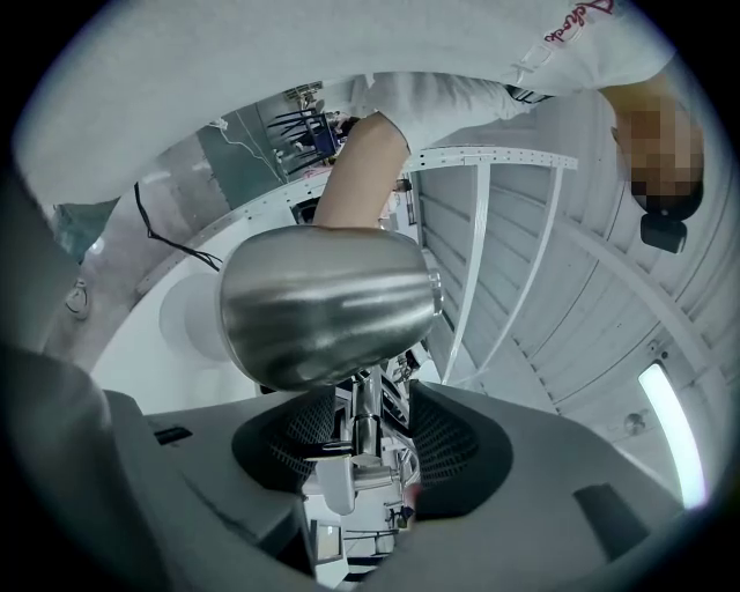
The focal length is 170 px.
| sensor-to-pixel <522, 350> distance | 200.7 cm |
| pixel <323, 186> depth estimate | 38.1 cm |
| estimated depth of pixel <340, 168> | 16.0 cm |
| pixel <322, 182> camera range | 37.4 cm |
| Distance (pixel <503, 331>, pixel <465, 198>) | 102.6 cm |
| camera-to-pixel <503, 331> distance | 107.5 cm |
